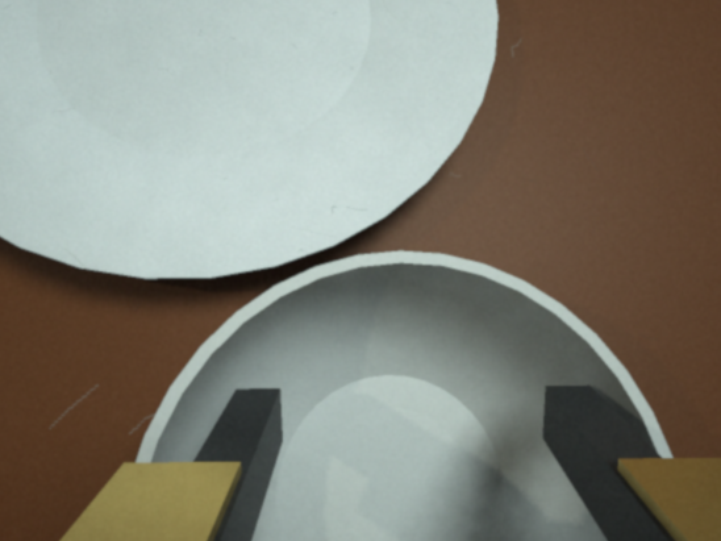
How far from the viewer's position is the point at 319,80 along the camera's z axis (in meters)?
0.173

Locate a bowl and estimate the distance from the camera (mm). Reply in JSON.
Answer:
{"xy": [407, 416], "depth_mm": 146}

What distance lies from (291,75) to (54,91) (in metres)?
0.080

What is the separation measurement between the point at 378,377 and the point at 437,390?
0.72 inches

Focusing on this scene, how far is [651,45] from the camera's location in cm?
19.3

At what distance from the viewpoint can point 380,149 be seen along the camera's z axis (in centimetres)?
15.9

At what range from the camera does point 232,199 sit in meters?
0.152

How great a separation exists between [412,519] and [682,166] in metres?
0.157

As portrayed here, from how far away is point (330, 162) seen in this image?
15.8cm

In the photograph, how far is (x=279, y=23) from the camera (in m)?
0.178

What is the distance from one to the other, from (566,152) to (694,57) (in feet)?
0.245

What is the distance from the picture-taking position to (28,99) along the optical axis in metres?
0.159

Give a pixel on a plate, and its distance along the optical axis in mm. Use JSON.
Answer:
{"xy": [205, 90], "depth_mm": 169}

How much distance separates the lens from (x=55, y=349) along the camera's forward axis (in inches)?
5.81

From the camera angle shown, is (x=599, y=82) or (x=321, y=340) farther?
(x=599, y=82)

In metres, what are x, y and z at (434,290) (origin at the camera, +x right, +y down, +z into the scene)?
(0.020, 0.005, 0.130)

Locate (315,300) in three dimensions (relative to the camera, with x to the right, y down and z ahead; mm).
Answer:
(-12, 8, 125)
